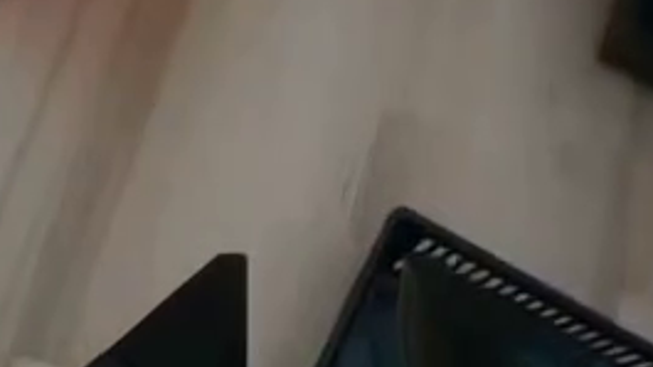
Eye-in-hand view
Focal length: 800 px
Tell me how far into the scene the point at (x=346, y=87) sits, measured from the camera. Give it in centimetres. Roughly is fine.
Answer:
41 cm
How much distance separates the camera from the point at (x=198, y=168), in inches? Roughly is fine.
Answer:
15 in
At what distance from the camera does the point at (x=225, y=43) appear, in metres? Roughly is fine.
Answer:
0.40 m
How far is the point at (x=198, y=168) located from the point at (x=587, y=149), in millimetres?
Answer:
209 mm
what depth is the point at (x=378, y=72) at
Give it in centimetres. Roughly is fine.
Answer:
42 cm
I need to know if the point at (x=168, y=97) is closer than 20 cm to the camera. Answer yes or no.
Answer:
no
